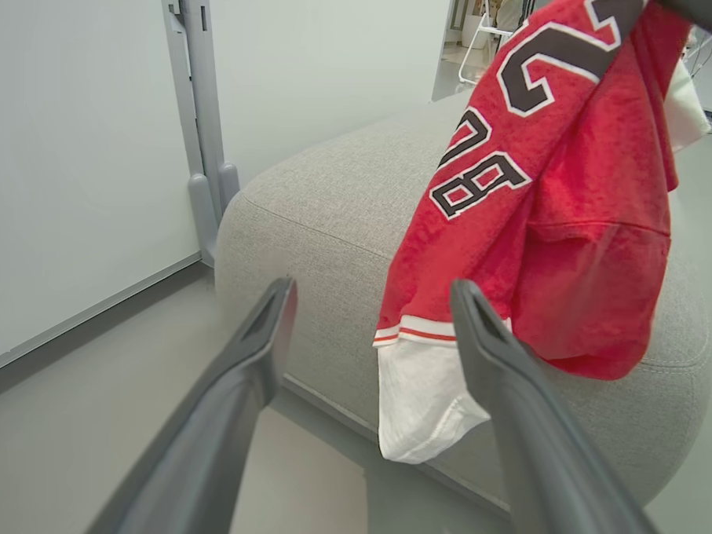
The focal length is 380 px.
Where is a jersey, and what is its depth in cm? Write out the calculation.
Location: (550, 197)
Endpoints: (419, 201), (664, 271)
Size in the image = sqrt((664 - 419)^2 + (271 - 201)^2) = 255 px
Real size: about 14.4 cm
Depth = focal length * real size / size in the image = 380 * 14.4 / 255 = 21.5 cm
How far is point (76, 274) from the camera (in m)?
0.571
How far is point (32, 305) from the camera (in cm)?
53.2
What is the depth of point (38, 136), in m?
0.465
